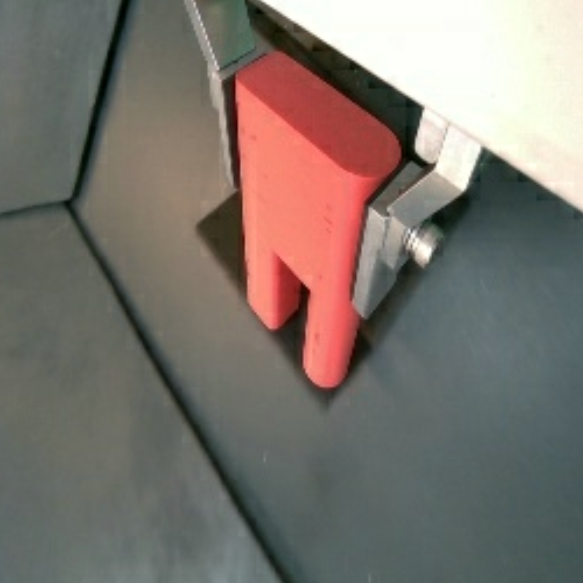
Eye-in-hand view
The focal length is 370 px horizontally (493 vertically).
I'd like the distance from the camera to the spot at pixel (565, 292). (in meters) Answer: Depth: 0.168 metres.
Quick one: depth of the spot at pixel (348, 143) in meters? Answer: I'd say 0.116 metres.
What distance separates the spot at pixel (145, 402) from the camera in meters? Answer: Maybe 0.303 metres.
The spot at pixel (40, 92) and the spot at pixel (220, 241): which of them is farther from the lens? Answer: I'd go with the spot at pixel (40, 92).
